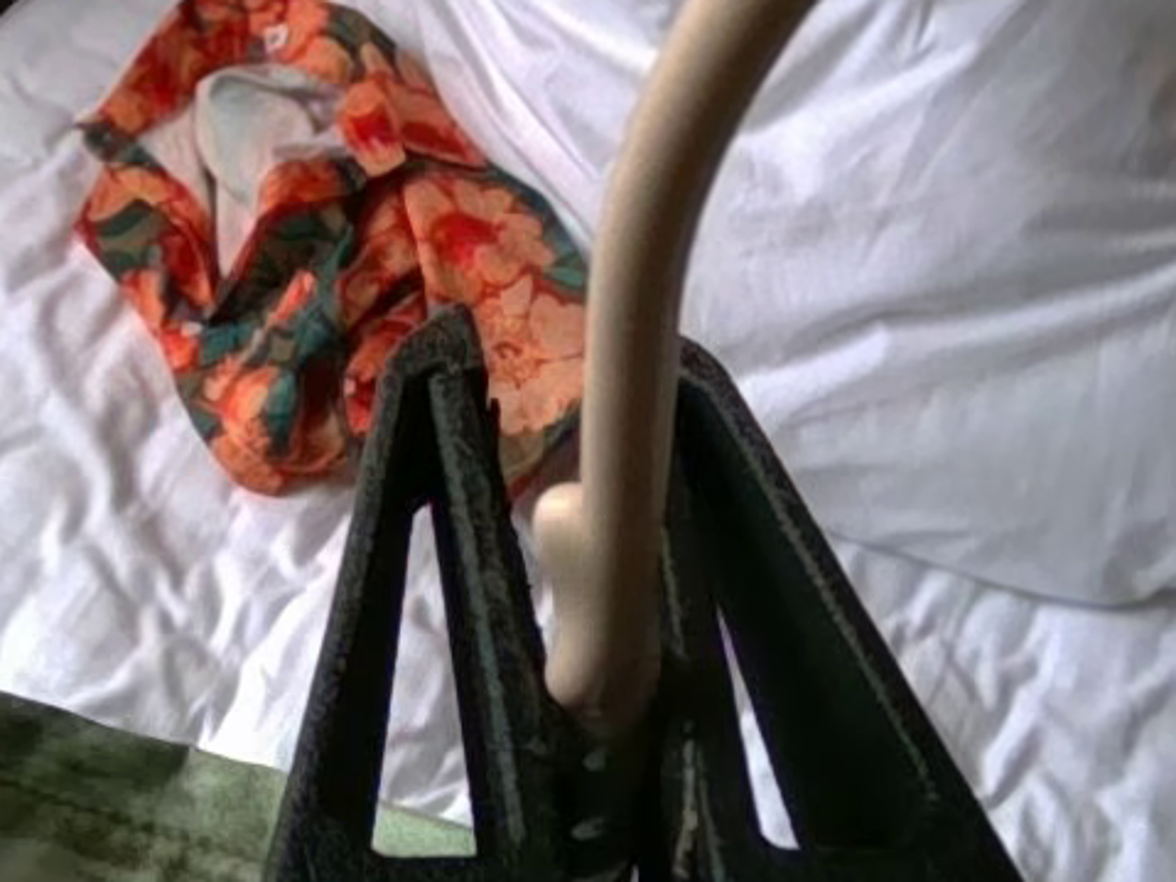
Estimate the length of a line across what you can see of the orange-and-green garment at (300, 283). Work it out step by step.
True size ~ 22.9 cm
Edge pixels: (167, 367), (492, 163)
Apparent size = sqrt((492 - 167)**2 + (367 - 163)**2) = 384 px
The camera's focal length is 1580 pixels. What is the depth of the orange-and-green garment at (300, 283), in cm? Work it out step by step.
Depth = focal length * true size / apparent size = 1580 * 22.9 / 384 = 94.2 cm
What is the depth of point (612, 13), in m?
0.872
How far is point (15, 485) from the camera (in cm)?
88.6
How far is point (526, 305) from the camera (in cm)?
86.3
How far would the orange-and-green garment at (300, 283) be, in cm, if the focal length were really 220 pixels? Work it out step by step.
Depth = focal length * true size / apparent size = 220 * 22.9 / 384 = 13.1 cm
